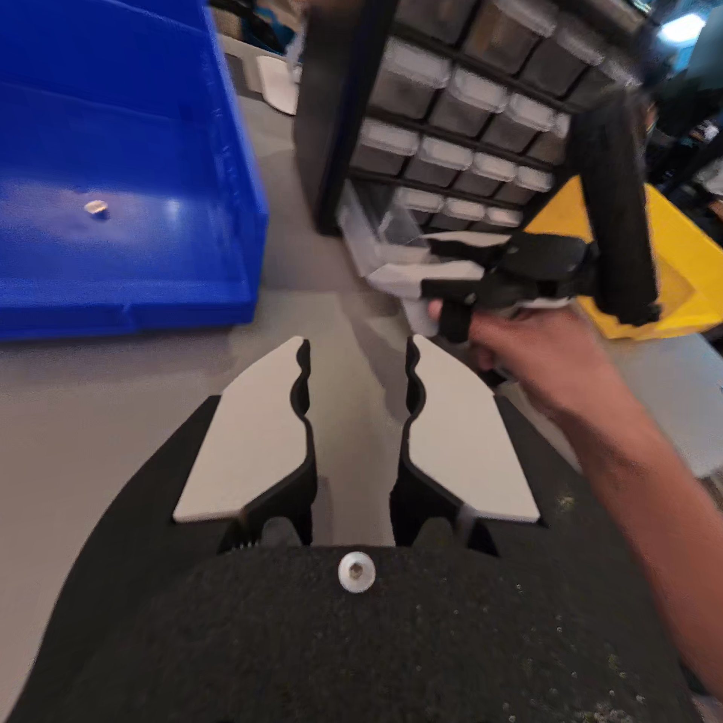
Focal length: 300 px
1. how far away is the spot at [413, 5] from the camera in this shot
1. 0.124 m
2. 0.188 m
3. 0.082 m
2
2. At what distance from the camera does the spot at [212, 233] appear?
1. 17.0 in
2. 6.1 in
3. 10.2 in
3
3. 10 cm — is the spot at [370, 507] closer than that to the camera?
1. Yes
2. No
2
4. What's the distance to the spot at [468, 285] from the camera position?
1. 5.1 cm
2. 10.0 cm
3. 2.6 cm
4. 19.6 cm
4
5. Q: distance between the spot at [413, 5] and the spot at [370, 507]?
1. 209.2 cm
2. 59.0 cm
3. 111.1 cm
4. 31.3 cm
4
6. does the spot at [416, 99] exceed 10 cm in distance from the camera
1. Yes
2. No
1
